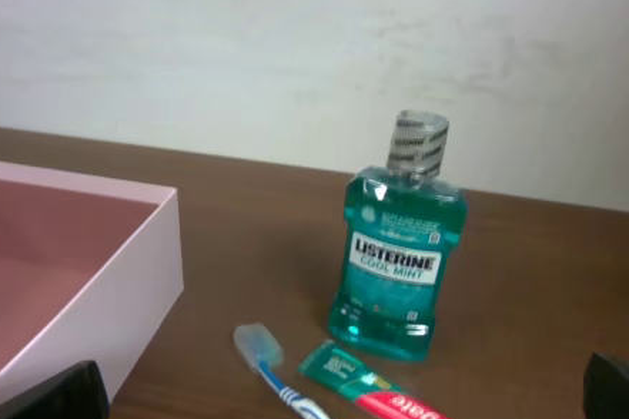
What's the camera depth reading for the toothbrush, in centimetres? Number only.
32.5
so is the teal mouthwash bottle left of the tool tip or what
no
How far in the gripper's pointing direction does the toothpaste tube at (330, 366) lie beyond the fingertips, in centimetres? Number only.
17.0
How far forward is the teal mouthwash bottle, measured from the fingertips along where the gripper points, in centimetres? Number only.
18.4
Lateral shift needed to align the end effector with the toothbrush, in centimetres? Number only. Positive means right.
-5.1
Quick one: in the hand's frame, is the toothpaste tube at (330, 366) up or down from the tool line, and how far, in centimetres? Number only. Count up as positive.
-15.1
